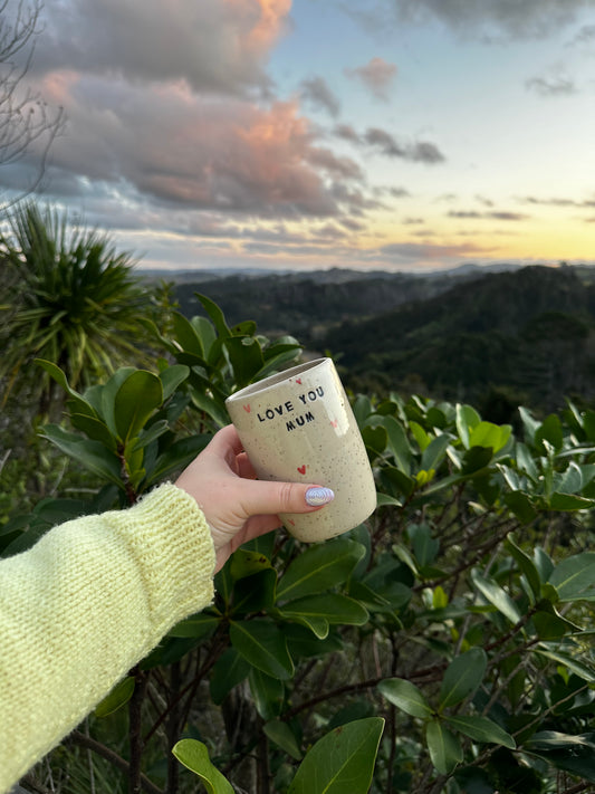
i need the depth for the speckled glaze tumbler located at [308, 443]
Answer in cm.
approx. 44.3 centimetres
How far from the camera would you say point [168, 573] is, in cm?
approx. 41.9 centimetres
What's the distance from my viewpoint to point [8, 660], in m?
approx. 0.352 metres
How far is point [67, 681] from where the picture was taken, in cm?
approx. 36.9 centimetres
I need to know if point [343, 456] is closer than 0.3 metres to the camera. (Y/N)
N
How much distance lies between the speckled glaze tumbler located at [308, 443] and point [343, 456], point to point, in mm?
approx. 27 millimetres
